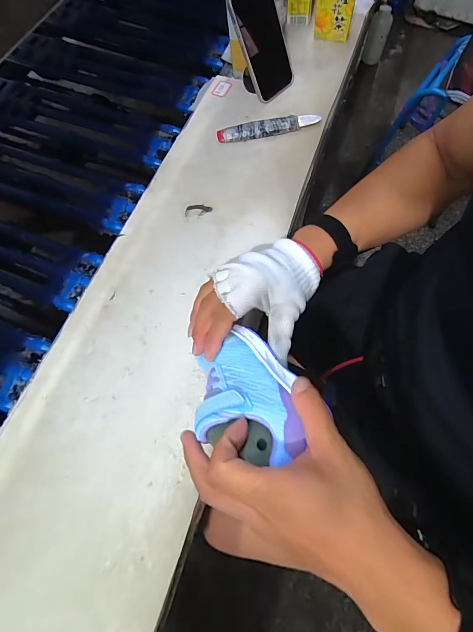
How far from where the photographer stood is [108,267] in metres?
0.465

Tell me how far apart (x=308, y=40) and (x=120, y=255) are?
524 mm

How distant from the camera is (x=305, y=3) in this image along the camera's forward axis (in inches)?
19.67

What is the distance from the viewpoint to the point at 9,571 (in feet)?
1.339

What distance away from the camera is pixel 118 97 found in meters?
0.666

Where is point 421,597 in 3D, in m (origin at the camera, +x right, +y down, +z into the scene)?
(0.121, 0.172, 0.252)

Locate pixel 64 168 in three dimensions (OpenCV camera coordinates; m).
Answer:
(-0.331, -0.294, 0.638)

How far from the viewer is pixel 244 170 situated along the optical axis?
48.0 centimetres

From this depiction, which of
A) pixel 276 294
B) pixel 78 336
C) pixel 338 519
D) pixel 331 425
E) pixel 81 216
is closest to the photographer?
pixel 338 519

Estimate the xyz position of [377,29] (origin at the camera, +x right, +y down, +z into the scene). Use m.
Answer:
(0.624, -1.271, 1.195)

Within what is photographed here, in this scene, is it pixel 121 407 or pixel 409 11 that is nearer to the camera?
pixel 121 407

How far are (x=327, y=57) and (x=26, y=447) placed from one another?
2.362ft

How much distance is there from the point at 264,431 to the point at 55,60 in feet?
2.663

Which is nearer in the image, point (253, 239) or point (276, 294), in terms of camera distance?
point (276, 294)

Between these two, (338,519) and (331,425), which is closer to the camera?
(338,519)

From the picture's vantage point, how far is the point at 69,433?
16.82 inches

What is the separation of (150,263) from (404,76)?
1.654 m

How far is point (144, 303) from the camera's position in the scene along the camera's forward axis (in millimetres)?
454

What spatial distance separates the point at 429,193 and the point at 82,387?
46.1 centimetres

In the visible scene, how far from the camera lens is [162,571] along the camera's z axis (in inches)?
15.51

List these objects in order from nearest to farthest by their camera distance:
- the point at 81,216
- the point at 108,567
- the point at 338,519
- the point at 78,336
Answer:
the point at 338,519, the point at 108,567, the point at 78,336, the point at 81,216

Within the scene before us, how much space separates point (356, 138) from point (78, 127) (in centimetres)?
112.1

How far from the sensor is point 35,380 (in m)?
0.442
